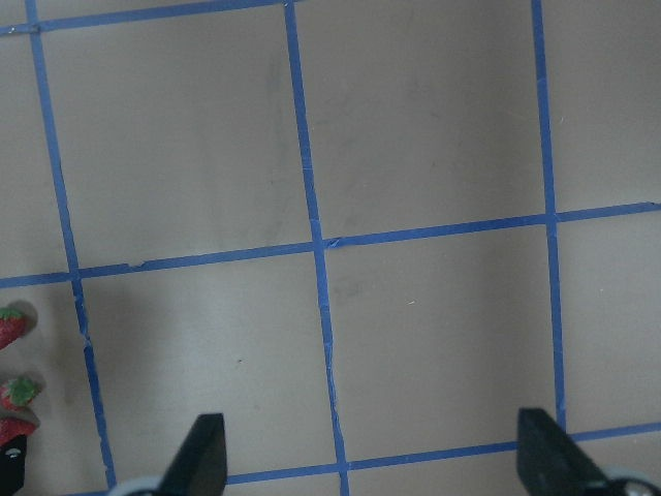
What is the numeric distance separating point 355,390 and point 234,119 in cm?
29.7

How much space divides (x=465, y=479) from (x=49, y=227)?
49.8 centimetres

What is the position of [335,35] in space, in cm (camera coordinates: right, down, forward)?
(0.3, -20.3, 45.6)

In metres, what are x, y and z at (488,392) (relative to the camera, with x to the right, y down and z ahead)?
(0.162, 0.148, 0.499)

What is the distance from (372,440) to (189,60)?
421mm

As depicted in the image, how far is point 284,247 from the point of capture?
47.8cm

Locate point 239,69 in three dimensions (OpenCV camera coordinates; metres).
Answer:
(-0.088, -0.171, 0.457)

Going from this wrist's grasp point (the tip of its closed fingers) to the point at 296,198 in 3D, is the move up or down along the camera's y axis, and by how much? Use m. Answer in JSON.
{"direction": "up", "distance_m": 0.108}

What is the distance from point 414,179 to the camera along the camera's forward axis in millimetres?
473

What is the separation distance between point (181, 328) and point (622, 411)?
0.468 m

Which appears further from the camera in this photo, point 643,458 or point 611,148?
point 643,458

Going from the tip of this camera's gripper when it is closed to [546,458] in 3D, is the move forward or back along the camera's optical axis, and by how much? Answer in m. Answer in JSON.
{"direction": "back", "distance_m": 0.035}

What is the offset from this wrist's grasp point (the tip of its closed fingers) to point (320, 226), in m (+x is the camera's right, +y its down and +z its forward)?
(-0.023, -0.080, 0.316)

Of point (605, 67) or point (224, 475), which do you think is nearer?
point (224, 475)

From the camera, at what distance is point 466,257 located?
0.483 metres

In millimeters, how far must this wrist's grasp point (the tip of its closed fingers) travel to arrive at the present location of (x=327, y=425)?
360

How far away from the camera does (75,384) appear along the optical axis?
48.6cm

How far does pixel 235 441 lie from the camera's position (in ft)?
1.632

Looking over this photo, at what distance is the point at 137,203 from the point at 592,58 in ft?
1.522

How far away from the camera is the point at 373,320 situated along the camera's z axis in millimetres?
488

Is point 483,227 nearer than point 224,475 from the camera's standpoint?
No

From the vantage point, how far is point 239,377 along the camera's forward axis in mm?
490

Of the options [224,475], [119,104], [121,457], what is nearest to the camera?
[224,475]

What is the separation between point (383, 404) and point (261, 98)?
0.331m

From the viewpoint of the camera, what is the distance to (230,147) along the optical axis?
46.5cm

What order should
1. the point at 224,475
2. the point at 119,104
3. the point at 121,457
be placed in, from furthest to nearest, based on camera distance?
the point at 121,457, the point at 119,104, the point at 224,475

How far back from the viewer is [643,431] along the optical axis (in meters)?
0.506
